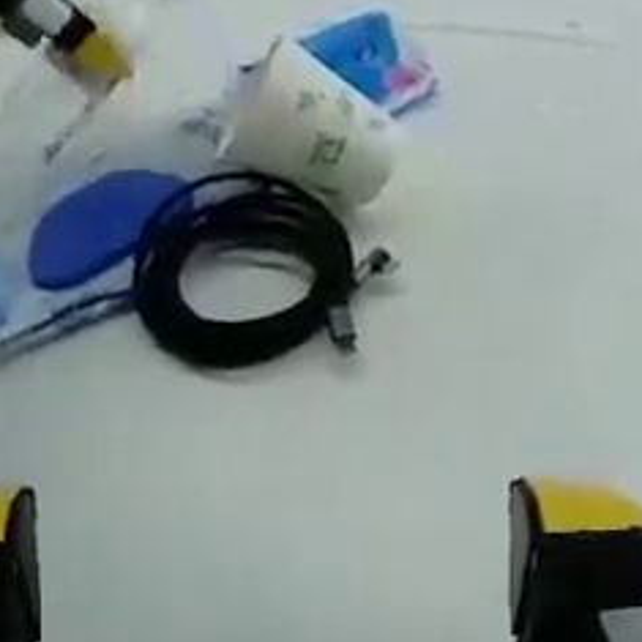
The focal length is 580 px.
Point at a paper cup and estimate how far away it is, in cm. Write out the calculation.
Location: (304, 127)
Opposite edges: (295, 182), (335, 74)
Size in the image = √((335 - 295)² + (182 - 74)²) = 115 px
Real size ≈ 5.9 cm
Depth = focal length · real size / size in the image = 580 · 5.9 / 115 = 29.8 cm
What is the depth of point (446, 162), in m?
0.34
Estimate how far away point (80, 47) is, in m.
0.34
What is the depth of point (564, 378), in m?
0.22
